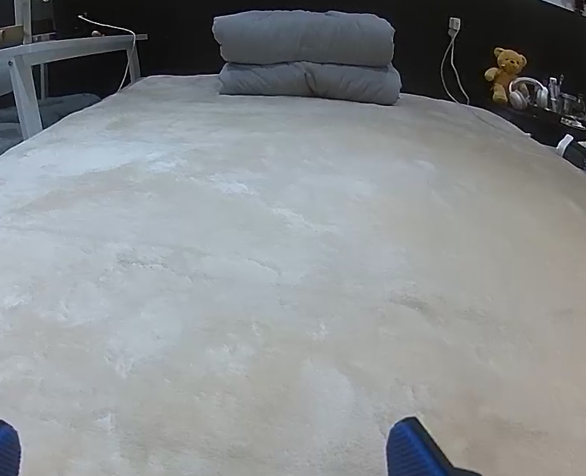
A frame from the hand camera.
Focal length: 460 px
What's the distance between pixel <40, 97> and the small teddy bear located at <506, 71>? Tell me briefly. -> Close to 2170 millimeters.
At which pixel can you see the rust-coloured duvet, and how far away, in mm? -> I can't tell, because I don't see any rust-coloured duvet.
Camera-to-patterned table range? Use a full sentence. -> I can't tell, because I don't see any patterned table.
